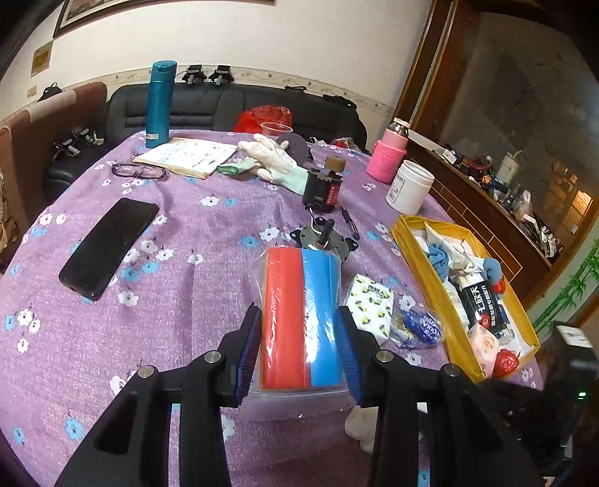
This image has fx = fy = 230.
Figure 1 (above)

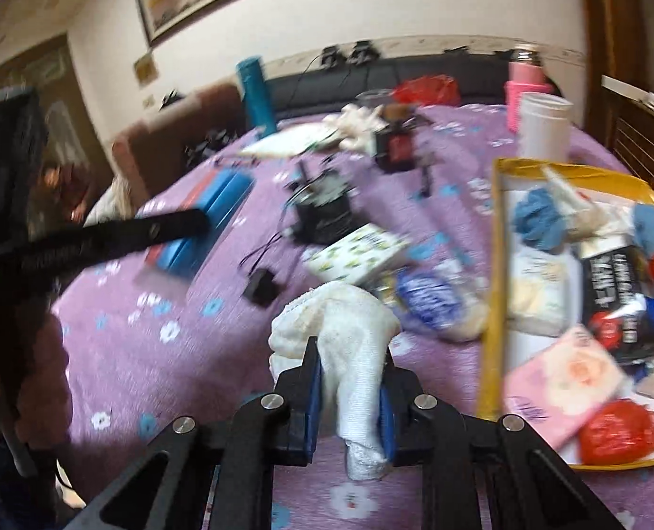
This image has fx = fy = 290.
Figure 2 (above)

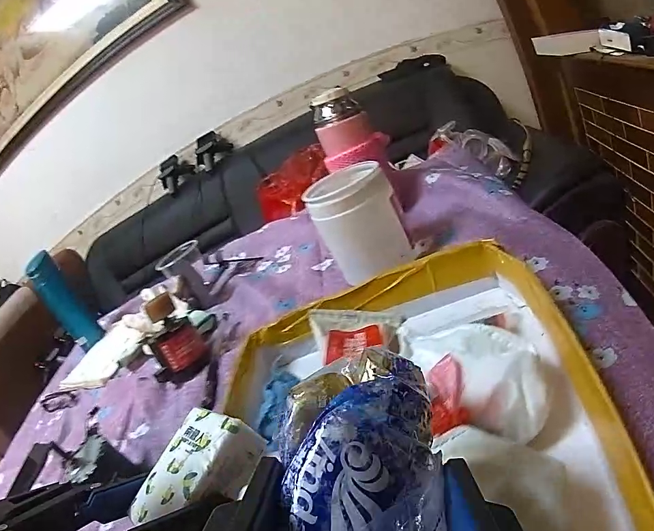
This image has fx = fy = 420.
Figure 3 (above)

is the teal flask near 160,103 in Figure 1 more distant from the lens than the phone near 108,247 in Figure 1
Yes.
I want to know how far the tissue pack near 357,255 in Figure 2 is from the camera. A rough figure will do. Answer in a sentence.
From the lens, the tissue pack near 357,255 in Figure 2 is about 24 centimeters away.
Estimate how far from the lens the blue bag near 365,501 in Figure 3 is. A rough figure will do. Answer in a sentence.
The camera sees the blue bag near 365,501 in Figure 3 at a depth of 9 centimeters.
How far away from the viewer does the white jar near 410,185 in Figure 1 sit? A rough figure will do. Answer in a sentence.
The camera's distance to the white jar near 410,185 in Figure 1 comes out to 44 centimeters.
